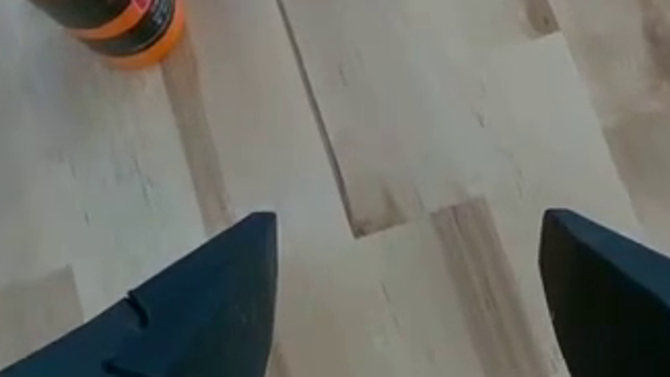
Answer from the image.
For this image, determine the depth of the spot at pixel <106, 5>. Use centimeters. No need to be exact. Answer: about 17cm
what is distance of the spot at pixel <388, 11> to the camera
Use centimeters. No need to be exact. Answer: about 22cm
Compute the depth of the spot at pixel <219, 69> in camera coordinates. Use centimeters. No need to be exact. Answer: about 22cm
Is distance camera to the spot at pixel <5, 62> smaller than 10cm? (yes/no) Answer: no
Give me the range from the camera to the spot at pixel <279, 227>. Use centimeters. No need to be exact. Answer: about 22cm
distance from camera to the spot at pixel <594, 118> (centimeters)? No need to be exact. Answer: about 22cm
